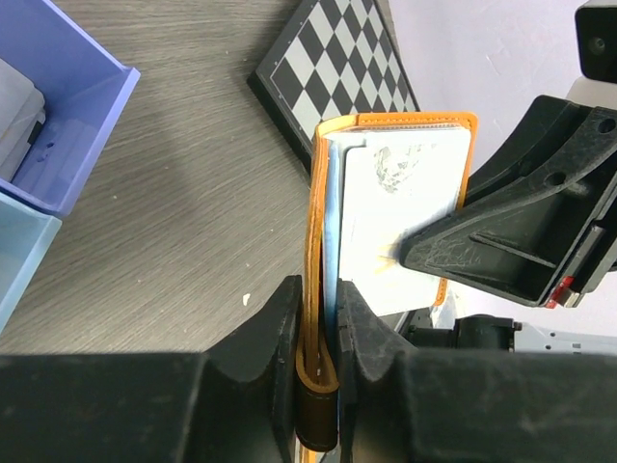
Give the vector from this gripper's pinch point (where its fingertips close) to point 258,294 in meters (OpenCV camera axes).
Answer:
(-0.043, 0.034, 0.201)

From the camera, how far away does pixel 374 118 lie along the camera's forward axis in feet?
0.545

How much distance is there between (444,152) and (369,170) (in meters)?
0.037

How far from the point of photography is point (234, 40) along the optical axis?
0.352 meters

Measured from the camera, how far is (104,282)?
0.795 ft

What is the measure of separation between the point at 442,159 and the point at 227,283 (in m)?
0.199

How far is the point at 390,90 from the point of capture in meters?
0.582

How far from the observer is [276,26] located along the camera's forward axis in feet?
1.327

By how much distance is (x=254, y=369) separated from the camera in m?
0.069

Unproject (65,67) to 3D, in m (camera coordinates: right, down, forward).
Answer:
(-0.109, -0.074, 0.189)

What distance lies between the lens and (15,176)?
19.8 cm

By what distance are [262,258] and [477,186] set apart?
0.658ft

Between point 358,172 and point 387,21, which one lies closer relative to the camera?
point 358,172

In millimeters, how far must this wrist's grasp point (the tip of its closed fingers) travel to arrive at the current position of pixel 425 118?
85

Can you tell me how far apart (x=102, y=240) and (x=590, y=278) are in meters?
0.264

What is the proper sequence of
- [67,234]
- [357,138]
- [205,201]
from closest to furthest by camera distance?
1. [357,138]
2. [67,234]
3. [205,201]

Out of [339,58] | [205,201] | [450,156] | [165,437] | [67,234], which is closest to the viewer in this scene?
[165,437]

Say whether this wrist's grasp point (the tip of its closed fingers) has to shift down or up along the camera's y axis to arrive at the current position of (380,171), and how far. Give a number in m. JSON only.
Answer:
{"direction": "up", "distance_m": 0.044}

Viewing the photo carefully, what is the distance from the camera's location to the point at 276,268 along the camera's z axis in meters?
0.373

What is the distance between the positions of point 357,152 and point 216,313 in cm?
19.5

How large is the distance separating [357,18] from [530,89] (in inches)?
12.47

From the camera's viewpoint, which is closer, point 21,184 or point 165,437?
point 165,437

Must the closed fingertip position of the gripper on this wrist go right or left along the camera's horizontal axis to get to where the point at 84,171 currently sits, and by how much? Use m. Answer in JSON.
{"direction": "left", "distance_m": 0.087}

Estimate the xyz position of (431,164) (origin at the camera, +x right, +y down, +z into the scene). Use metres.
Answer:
(0.054, -0.029, 0.179)

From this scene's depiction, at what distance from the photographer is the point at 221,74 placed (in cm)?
33.6

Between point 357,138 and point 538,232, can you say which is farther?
point 538,232

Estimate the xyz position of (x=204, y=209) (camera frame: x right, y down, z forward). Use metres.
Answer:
(-0.076, -0.016, 0.310)
